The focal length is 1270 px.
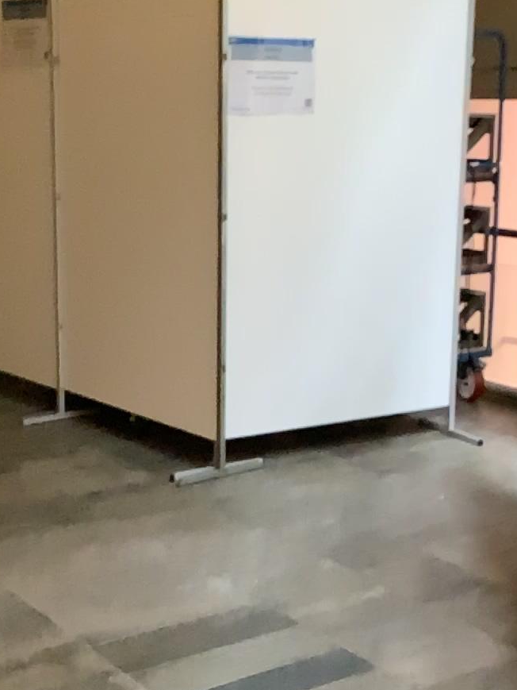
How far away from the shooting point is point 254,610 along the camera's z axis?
377 cm

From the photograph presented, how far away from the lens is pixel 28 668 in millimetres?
3344

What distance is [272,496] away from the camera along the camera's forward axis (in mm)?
4804

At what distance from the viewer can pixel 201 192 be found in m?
4.96

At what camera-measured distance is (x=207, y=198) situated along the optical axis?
491 centimetres

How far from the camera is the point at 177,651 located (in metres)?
3.48

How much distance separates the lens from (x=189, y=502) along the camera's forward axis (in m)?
4.69

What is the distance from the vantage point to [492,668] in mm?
3422
